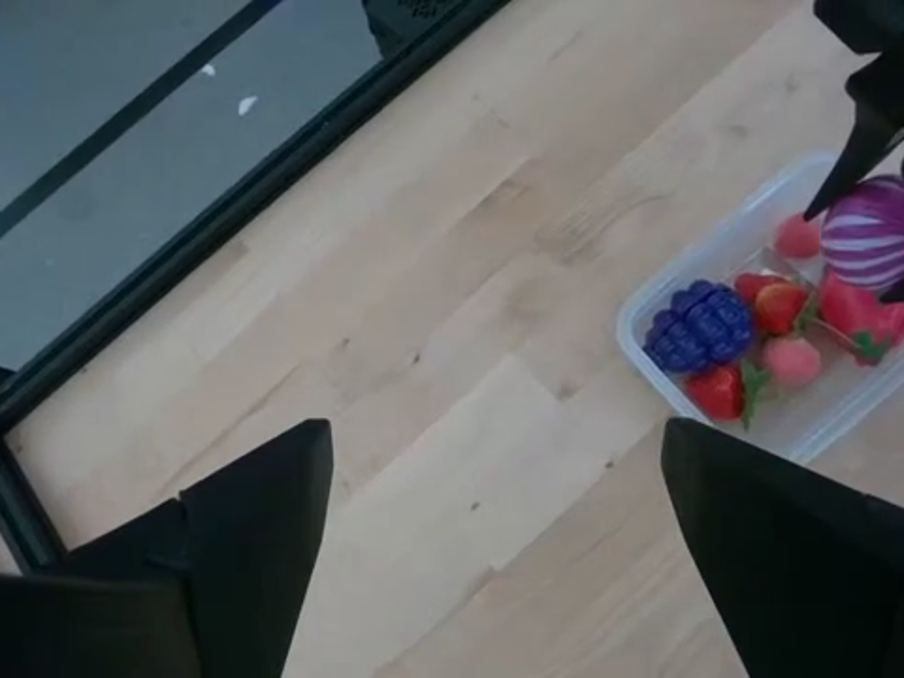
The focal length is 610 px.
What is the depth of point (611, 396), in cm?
37.9
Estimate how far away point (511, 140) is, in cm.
43.8
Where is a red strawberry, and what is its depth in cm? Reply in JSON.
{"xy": [784, 298], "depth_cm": 33.5}
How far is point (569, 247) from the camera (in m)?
0.410
